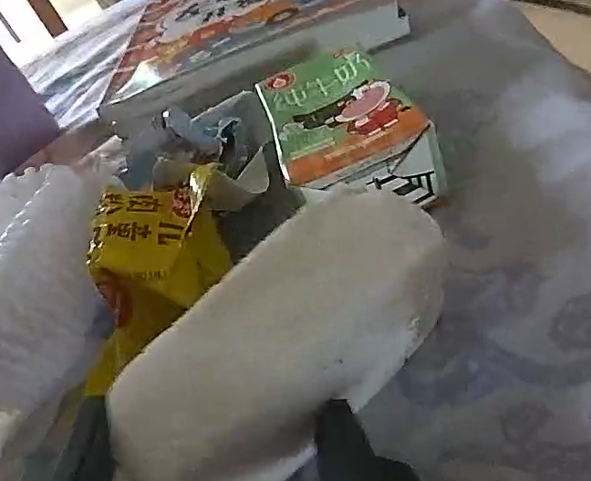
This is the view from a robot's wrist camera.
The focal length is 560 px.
Prompt: Am I right that the surface at (x=456, y=390) is closer to the camera than the white foam block located at (x=273, y=333), or not? True or false? If it isn't there, say none.
Response: false

Prompt: In this picture, how far from the camera is the surface at (x=523, y=176)?
Response: 167 millimeters

